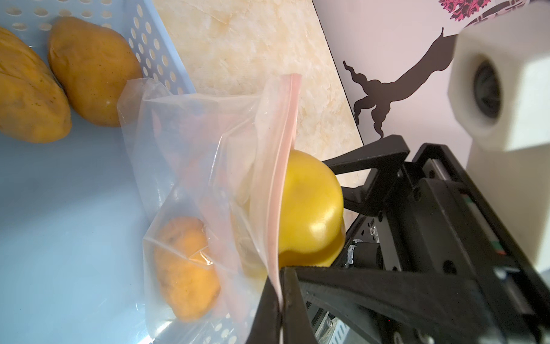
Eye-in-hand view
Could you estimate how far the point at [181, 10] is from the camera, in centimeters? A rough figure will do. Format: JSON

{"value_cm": 28}

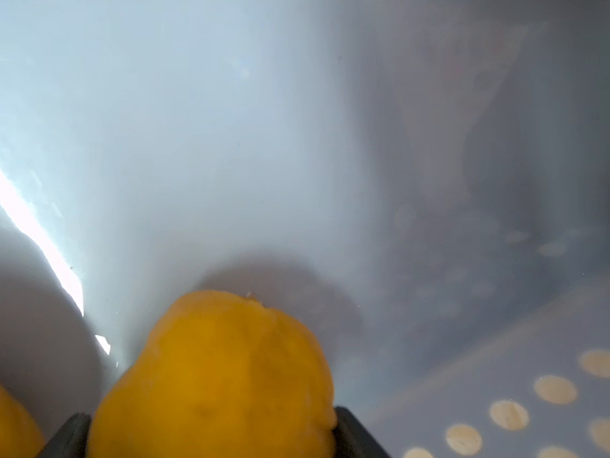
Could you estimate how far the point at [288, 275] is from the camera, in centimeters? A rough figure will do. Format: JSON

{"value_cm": 11}

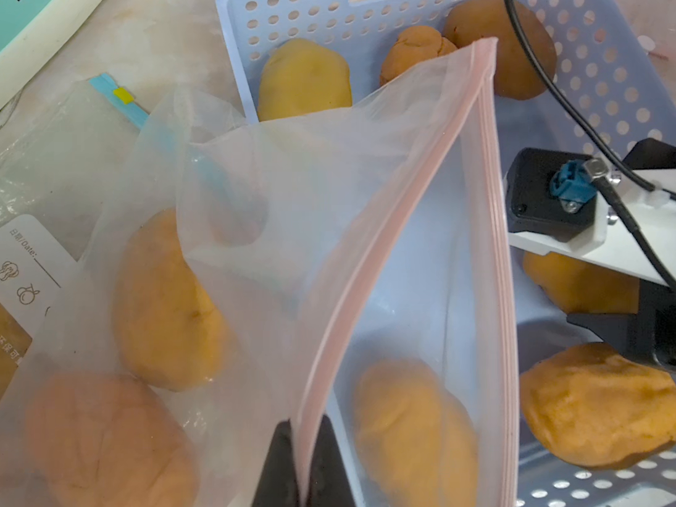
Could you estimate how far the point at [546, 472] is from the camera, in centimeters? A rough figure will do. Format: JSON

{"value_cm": 28}

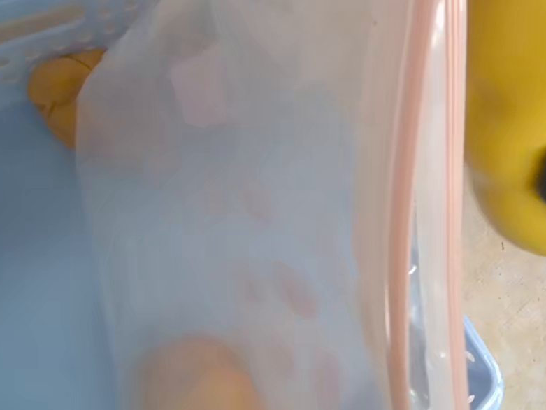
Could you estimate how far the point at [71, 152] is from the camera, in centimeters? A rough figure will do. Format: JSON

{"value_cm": 35}

